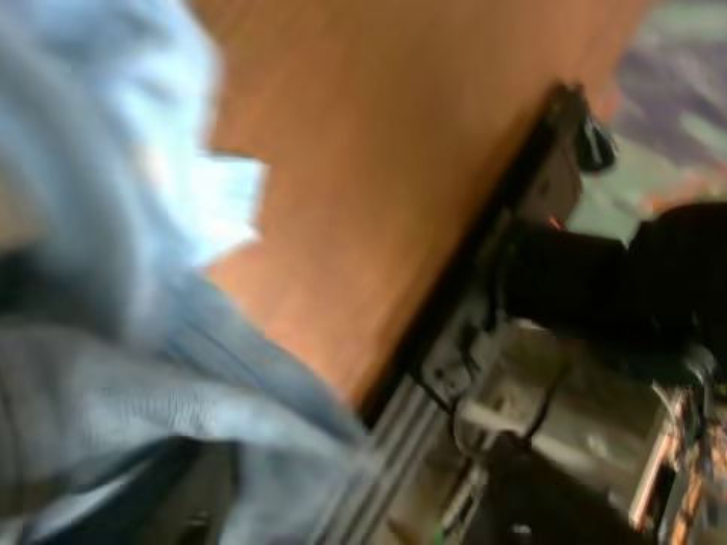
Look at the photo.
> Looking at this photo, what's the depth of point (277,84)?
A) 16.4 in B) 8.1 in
B
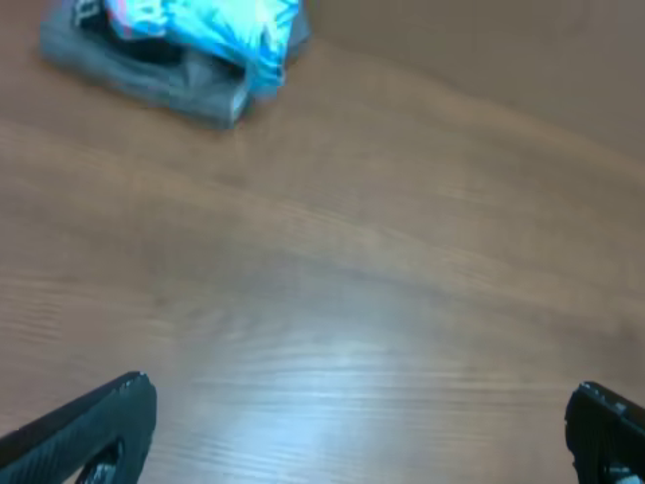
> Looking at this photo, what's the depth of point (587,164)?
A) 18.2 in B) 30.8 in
B
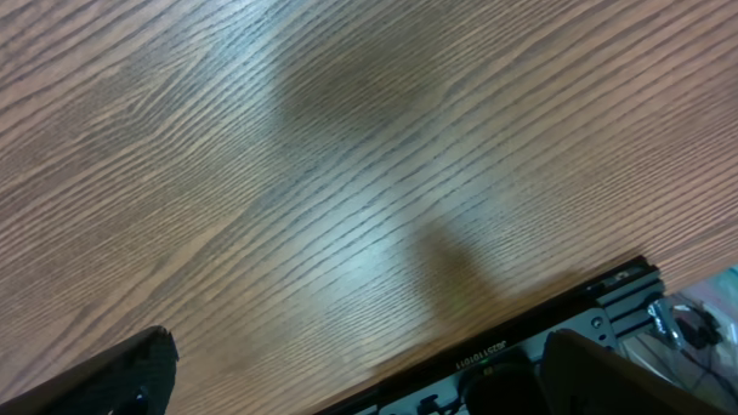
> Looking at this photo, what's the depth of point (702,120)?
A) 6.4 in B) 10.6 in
B
